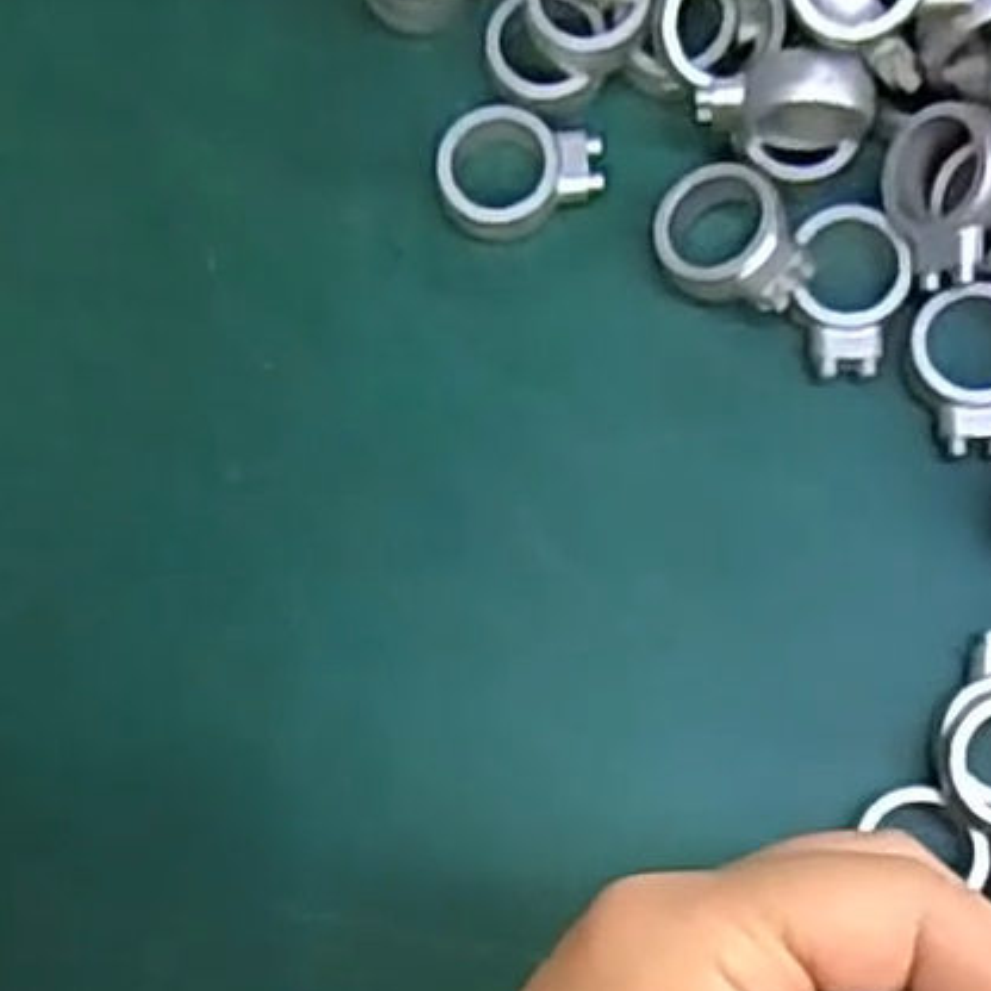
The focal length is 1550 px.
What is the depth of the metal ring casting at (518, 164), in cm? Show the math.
Edge pixels: (433, 172), (605, 172)
Actual size: about 3.6 cm
Size in pixels = 605 - 433 = 172 px
Depth = focal length * actual size / size in pixels = 1550 * 3.6 / 172 = 32.4 cm
